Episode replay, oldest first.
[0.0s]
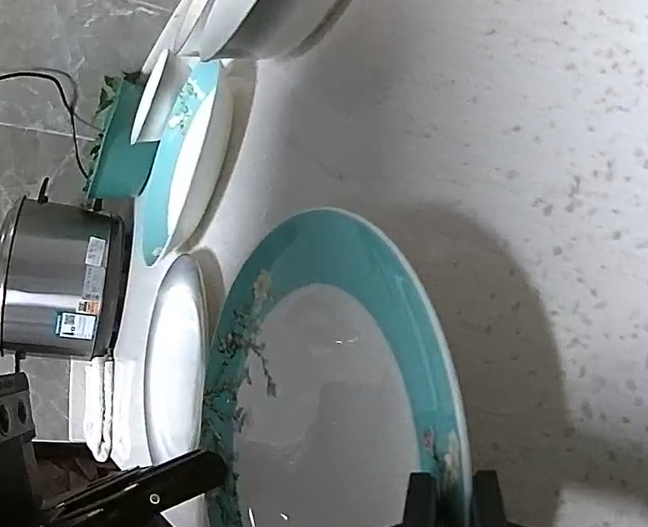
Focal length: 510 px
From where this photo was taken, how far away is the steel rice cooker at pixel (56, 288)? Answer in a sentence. From the lens, the steel rice cooker at pixel (56, 288) is about 66.4 cm away.
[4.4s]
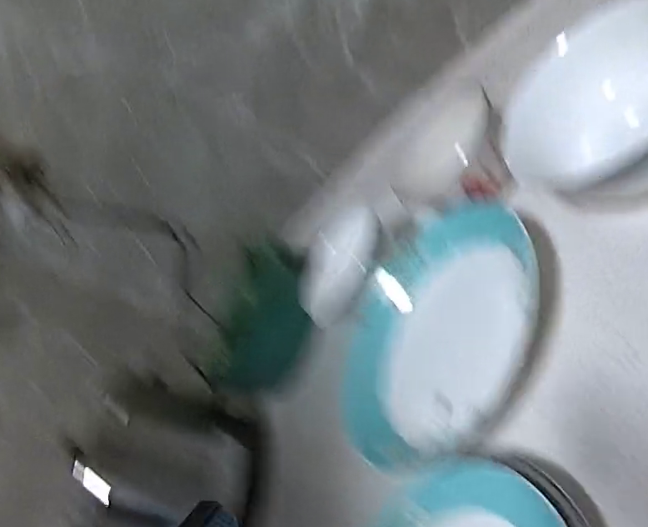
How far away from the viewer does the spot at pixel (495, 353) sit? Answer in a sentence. Along the camera's viewing axis, the spot at pixel (495, 353) is 31.4 cm out.
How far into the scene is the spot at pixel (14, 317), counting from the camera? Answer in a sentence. The camera is separated from the spot at pixel (14, 317) by 73.1 cm.
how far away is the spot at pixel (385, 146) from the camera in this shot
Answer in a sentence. In camera coordinates, the spot at pixel (385, 146) has a depth of 52.8 cm.
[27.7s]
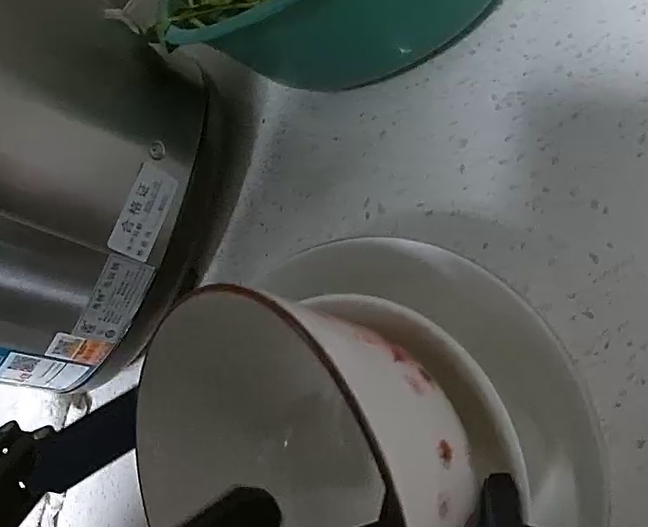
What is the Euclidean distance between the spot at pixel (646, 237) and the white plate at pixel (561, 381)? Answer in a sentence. The distance from the spot at pixel (646, 237) to the white plate at pixel (561, 381) is 8.0 cm.
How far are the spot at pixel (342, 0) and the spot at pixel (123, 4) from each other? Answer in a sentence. Measured point to point, the spot at pixel (342, 0) and the spot at pixel (123, 4) are 31.5 cm apart.
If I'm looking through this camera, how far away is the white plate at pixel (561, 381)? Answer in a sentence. The distance between the camera and the white plate at pixel (561, 381) comes out to 11.7 cm.
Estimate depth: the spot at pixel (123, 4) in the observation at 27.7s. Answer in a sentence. From the lens, the spot at pixel (123, 4) in the observation at 27.7s is about 39.7 cm away.
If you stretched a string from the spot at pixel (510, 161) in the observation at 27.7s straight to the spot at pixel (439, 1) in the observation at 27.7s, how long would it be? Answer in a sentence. distance from the spot at pixel (510, 161) in the observation at 27.7s to the spot at pixel (439, 1) in the observation at 27.7s is roughly 8.3 cm
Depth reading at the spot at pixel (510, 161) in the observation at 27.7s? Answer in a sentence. The distance from the camera to the spot at pixel (510, 161) in the observation at 27.7s is 19.9 cm.
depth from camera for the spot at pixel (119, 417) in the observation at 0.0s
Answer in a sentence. The z-distance from the camera to the spot at pixel (119, 417) in the observation at 0.0s is 68.1 cm.
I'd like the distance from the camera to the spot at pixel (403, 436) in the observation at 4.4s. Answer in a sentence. The image puts the spot at pixel (403, 436) in the observation at 4.4s at a depth of 35.1 cm.
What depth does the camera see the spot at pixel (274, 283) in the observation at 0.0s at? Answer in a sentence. The distance from the camera to the spot at pixel (274, 283) in the observation at 0.0s is 24.5 cm.
